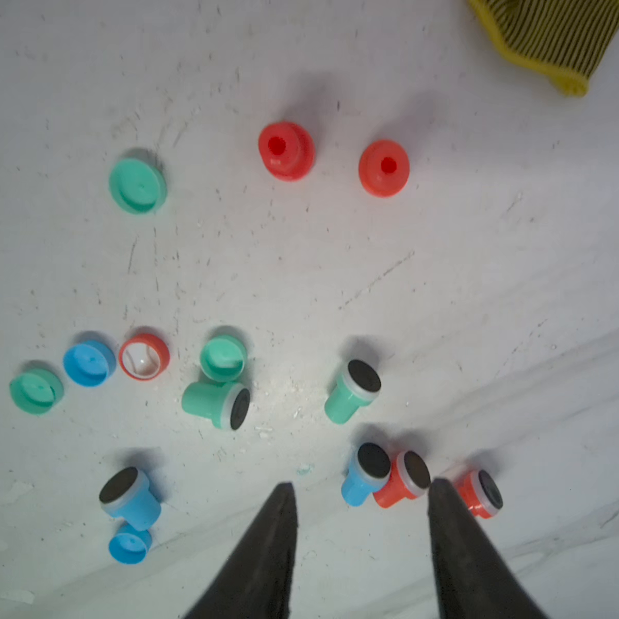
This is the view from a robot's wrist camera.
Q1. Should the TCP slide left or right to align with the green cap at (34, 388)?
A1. Easy: left.

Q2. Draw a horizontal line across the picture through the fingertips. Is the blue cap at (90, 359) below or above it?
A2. In the picture, the blue cap at (90, 359) is above the fingertips.

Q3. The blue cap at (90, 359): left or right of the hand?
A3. Confirmed: left.

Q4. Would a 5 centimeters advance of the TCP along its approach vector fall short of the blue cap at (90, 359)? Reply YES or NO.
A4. YES

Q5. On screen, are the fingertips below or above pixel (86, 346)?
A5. In the picture, the fingertips are below pixel (86, 346).

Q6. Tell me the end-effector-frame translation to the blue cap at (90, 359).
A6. Measured from the fingertips in the gripper's own frame, the blue cap at (90, 359) lies 16.8 centimeters to the left, 3.7 centimeters down and 11.2 centimeters forward.

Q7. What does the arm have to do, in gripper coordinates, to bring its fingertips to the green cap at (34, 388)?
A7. Move 20.6 centimeters to the left, 5.4 centimeters down and 10.7 centimeters forward.

